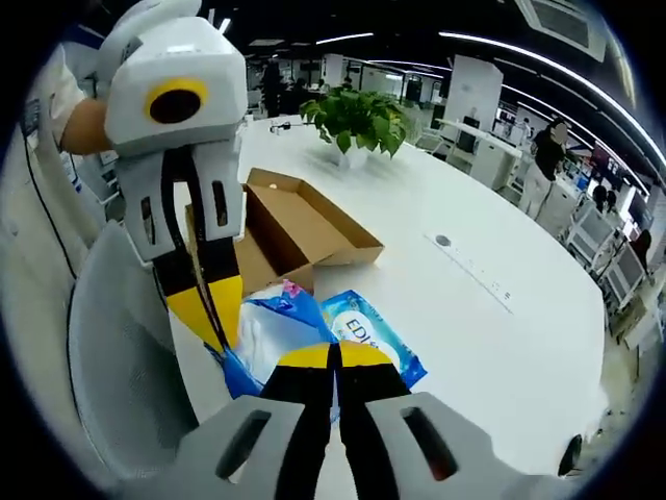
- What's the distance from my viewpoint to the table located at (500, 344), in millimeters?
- 287 mm
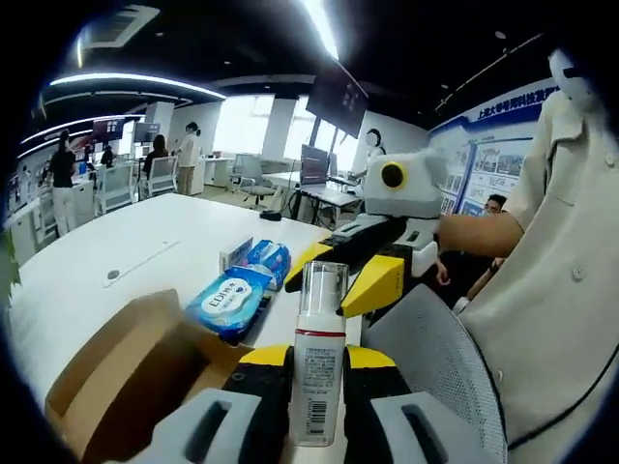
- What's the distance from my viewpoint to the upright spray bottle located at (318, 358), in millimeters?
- 95 mm
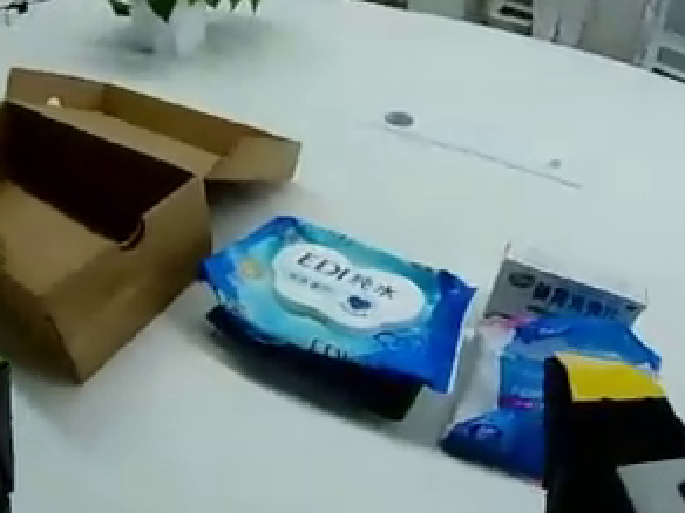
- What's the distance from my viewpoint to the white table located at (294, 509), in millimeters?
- 263 mm
